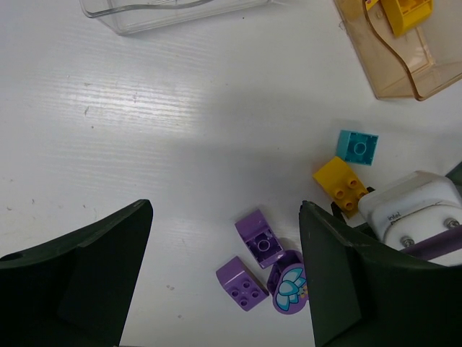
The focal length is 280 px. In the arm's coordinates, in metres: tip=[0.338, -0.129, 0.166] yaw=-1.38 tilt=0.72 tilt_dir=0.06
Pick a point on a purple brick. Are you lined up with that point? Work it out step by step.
Purple brick: pixel (240, 283)
Spot straight below the gripper: (209, 166)
Gap right in the image ~ 0.031 m
Gap up in the image ~ -0.127 m
Image right, in the arm's axes = (cos(yaw), sin(yaw)) = (cos(-1.38), sin(-1.38)) = (0.190, -0.982)
Image up, in the arm's axes = (-sin(yaw), cos(yaw)) = (0.982, 0.190)
Move = gap right * image right + gap up * image up = 0.031 * (0.190, -0.982) + (-0.127) * (0.982, 0.190) = (-0.119, -0.055) m
Target = tip + move = (0.338, -0.129) + (-0.119, -0.055) = (0.219, -0.184) m
Distance to move = sqrt((-0.119)**2 + (-0.055)**2) = 0.131 m
Lined up (within 0.02 m)? 0.131 >= 0.02, so no
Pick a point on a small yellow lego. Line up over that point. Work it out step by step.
Small yellow lego: pixel (336, 176)
Spot straight below the gripper: (209, 166)
Gap right in the image ~ 0.125 m
Gap up in the image ~ -0.007 m
Image right, in the arm's axes = (cos(yaw), sin(yaw)) = (cos(-1.38), sin(-1.38)) = (0.190, -0.982)
Image up, in the arm's axes = (-sin(yaw), cos(yaw)) = (0.982, 0.190)
Move = gap right * image right + gap up * image up = 0.125 * (0.190, -0.982) + (-0.007) * (0.982, 0.190) = (0.017, -0.124) m
Target = tip + move = (0.338, -0.129) + (0.017, -0.124) = (0.355, -0.253) m
Distance to move = sqrt(0.017**2 + (-0.124)**2) = 0.125 m
Already lined up (within 0.02 m)? 0.125 >= 0.02, so no
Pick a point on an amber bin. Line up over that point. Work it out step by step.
Amber bin: pixel (416, 64)
Spot straight below the gripper: (209, 166)
Gap right in the image ~ 0.217 m
Gap up in the image ~ 0.108 m
Image right, in the arm's axes = (cos(yaw), sin(yaw)) = (cos(-1.38), sin(-1.38)) = (0.190, -0.982)
Image up, in the arm's axes = (-sin(yaw), cos(yaw)) = (0.982, 0.190)
Move = gap right * image right + gap up * image up = 0.217 * (0.190, -0.982) + 0.108 * (0.982, 0.190) = (0.147, -0.193) m
Target = tip + move = (0.338, -0.129) + (0.147, -0.193) = (0.485, -0.322) m
Distance to move = sqrt(0.147**2 + (-0.193)**2) = 0.243 m
Already lined up (within 0.02 m)? 0.243 >= 0.02, so no
